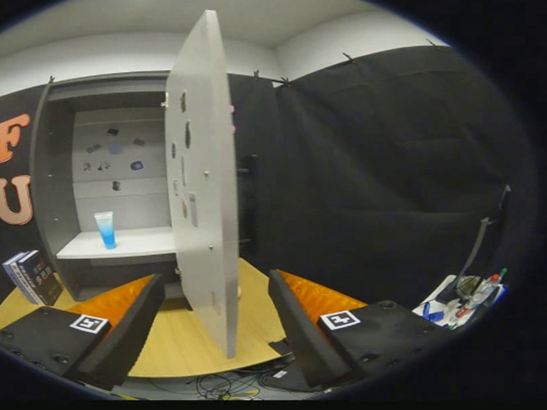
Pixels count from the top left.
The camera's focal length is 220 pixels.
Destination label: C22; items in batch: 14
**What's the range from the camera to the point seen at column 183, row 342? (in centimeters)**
about 46.6cm

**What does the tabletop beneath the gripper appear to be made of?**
The tabletop appears to be made of light-coloured wood.

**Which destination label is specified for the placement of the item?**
The specified destination label is C22.

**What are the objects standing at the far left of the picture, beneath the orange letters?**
They appear to be thick books standing upright.

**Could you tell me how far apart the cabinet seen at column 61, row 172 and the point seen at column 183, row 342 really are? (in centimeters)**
about 74.9cm

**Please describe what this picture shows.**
The picture shows a gripper with two dark and orange fingers in front of an open grey cabinet on a wooden table, with a blue and white tube on its shelf and black fabric hung behind it.

